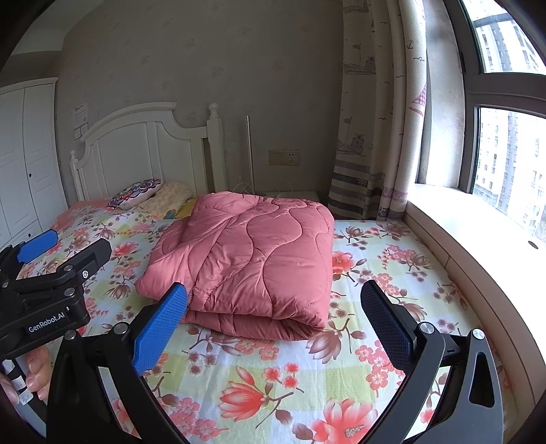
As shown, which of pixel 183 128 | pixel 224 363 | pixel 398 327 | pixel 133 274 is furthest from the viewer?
pixel 183 128

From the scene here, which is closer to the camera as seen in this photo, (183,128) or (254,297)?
(254,297)

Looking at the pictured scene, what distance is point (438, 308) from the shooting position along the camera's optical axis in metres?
0.237

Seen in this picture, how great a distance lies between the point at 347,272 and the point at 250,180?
3.188 feet

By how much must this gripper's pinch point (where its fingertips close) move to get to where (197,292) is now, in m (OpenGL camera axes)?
(-0.077, -0.029, -0.065)

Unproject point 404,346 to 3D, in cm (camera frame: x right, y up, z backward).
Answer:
(5.1, -4.7, -6.0)

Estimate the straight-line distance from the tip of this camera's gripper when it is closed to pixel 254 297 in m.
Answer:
0.068

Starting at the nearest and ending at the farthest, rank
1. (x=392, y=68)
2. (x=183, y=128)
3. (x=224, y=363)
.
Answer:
(x=224, y=363)
(x=392, y=68)
(x=183, y=128)

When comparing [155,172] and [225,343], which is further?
[155,172]

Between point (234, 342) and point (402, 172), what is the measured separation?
0.551m

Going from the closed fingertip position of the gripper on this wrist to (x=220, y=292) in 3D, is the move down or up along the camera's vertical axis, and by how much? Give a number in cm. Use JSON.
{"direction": "down", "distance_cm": 2.8}

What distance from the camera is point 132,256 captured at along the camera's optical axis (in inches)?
15.15

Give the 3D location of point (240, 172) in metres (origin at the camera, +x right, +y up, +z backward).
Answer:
(-0.200, 0.318, -1.215)

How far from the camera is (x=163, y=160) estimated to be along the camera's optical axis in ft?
3.756

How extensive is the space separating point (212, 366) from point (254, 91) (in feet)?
3.998

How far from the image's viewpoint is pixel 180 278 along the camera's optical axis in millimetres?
195

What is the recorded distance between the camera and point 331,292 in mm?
296

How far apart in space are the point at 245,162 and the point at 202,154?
0.261m

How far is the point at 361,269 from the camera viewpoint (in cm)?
34.0

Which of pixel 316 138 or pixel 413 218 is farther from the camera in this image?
pixel 316 138

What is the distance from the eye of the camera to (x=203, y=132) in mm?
1073

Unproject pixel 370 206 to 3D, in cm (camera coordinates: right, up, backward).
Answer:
(37.1, 7.8, -75.7)

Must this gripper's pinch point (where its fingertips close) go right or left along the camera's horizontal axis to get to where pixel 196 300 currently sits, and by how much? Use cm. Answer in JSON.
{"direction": "left", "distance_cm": 7.9}

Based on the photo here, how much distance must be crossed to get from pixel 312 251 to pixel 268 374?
0.146 metres

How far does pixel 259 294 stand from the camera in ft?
0.616

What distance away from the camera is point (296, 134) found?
3.650 feet

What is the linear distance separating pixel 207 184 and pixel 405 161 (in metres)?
1.066
